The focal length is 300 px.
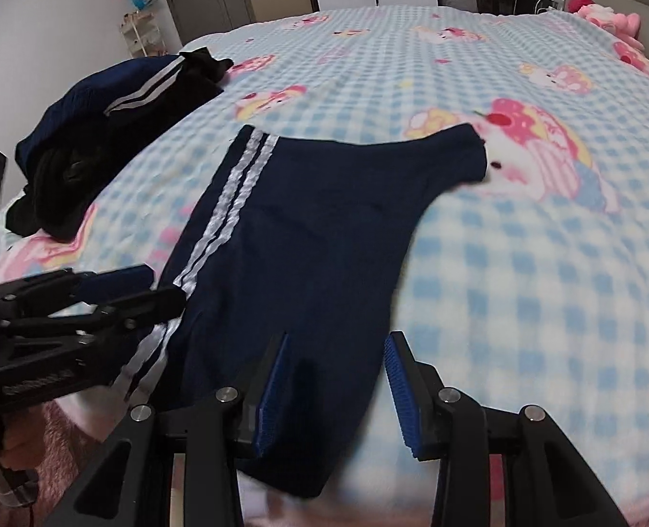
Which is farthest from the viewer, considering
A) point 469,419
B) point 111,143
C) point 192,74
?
point 192,74

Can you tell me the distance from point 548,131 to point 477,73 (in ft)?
0.663

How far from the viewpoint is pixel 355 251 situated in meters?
0.172

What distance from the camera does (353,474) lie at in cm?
10.9

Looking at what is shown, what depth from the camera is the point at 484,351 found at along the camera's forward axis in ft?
0.404

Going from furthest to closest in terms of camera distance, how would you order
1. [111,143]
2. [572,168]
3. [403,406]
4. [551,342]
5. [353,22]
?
1. [353,22]
2. [111,143]
3. [572,168]
4. [551,342]
5. [403,406]

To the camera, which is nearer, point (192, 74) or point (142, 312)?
point (142, 312)

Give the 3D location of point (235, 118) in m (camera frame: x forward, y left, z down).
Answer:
(0.356, 0.124, -0.199)

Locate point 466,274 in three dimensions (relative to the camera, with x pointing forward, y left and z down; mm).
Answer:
(147, -77, 6)

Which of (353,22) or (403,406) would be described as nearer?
(403,406)

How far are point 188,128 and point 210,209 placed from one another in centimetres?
22.0

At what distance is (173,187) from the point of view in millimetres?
276

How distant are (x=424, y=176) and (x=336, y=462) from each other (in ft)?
0.629

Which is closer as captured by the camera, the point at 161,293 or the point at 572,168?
the point at 161,293

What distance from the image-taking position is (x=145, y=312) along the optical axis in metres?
0.127

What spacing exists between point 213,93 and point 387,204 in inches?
17.70

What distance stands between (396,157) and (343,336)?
159mm

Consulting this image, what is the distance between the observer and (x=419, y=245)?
0.542ft

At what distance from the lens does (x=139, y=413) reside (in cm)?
6.4

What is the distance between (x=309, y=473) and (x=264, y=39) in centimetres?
111.0

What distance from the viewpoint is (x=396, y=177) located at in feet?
0.686

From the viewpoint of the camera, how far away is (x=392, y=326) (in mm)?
141

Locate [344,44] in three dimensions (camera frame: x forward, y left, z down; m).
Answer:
(0.569, -0.044, -0.533)
